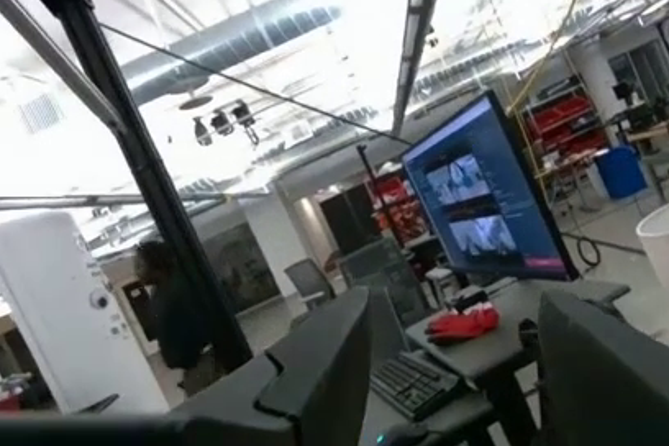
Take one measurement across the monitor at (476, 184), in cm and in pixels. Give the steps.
True span: about 41.9 cm
Edges: (447, 120), (518, 277)
Span in pixels = sqrt((518 - 447)^2 + (277 - 120)^2) = 172 px
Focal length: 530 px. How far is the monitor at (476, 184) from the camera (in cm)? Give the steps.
Distance = focal length * true span / span in pixels = 530 * 41.9 / 172 = 129.1 cm
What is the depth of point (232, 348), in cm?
73.9
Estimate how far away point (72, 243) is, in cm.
434.1
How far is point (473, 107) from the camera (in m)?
1.127
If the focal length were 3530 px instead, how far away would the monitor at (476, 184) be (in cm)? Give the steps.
Distance = focal length * true span / span in pixels = 3530 * 41.9 / 172 = 859.9 cm
